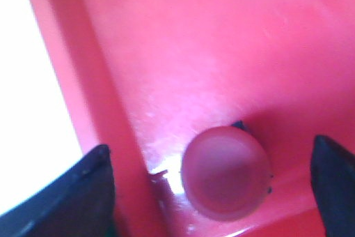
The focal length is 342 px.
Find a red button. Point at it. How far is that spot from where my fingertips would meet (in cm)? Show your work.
Where the fingertips would meet: pixel (217, 167), depth: about 11.7 cm
Red button: pixel (225, 173), depth: about 13.9 cm
Ahead = object depth - fingertip depth = 13.9 - 11.7 = 2.2 cm
Right of the fingertips: about 0.4 cm
Down from the fingertips: about 0.8 cm
Total distance = sqrt(ahead^2 + right^2 + down^2) = sqrt(2.2^2 + 0.4^2 + 0.8^2) = 2.4 cm
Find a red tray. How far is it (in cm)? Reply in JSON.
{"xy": [281, 19], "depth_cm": 22.1}
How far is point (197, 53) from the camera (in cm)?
22.6
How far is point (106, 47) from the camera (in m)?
0.23
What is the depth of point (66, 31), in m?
0.21
